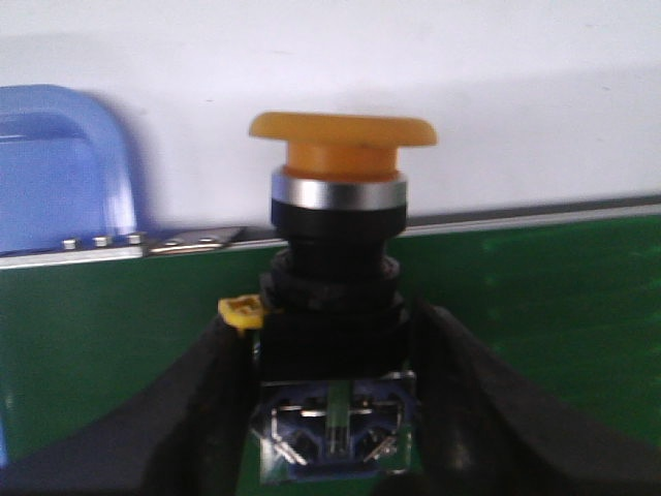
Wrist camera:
The green belt at pixel (537, 300) or the blue bin at pixel (57, 171), which one's closer?
[A] the blue bin
[B] the green belt
Answer: B
Is it the case that the button at pixel (343, 130) lies farther from the camera than the point at (475, 27)?
[A] No
[B] Yes
Answer: A
Find the distance between the green belt at pixel (537, 300) and the point at (475, 27).
[A] 10.5 centimetres
[B] 15.4 centimetres
[C] 22.7 centimetres
Answer: B
